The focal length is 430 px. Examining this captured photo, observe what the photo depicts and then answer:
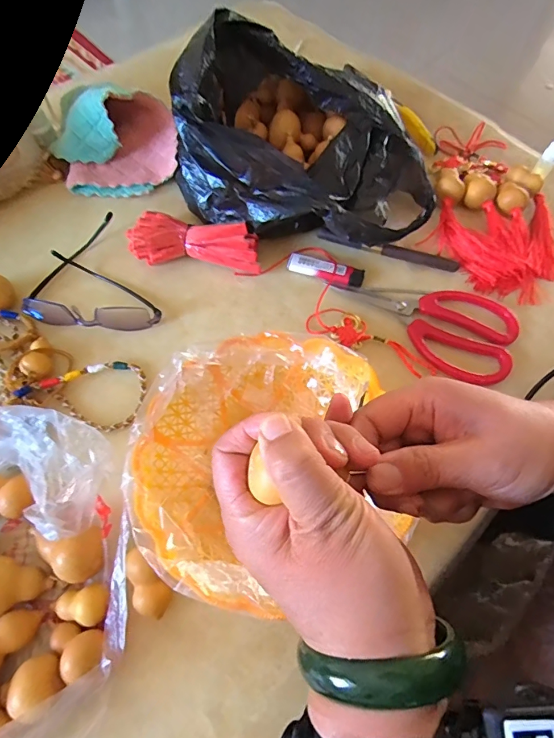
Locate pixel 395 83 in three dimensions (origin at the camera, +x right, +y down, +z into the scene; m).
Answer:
(0.173, -0.418, 0.625)

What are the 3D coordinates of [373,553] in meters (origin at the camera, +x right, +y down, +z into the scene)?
(0.039, 0.075, 0.174)

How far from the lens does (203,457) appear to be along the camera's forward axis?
0.347m

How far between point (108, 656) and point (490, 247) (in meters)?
0.501

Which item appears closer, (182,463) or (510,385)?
(182,463)

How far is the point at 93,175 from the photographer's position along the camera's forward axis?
49.4 centimetres

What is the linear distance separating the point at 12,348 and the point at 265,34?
39.8 cm

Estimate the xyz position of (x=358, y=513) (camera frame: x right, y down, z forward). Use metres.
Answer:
(0.034, 0.060, 0.178)

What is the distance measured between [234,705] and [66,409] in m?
0.265

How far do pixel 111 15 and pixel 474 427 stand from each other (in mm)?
2262

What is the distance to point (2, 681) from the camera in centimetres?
28.9

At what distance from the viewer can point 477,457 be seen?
208mm

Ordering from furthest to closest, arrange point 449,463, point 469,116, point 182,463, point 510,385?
point 469,116, point 510,385, point 182,463, point 449,463

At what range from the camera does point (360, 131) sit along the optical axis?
47.2 centimetres

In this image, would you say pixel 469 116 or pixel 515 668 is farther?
pixel 469 116

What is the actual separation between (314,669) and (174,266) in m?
0.386

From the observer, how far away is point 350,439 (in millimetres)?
208

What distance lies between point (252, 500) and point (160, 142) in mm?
472

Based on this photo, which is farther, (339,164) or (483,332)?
(339,164)

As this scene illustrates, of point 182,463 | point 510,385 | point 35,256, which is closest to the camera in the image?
point 182,463

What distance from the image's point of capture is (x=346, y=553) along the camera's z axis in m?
0.172

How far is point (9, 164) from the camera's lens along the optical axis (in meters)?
0.470

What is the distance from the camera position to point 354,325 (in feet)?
1.386
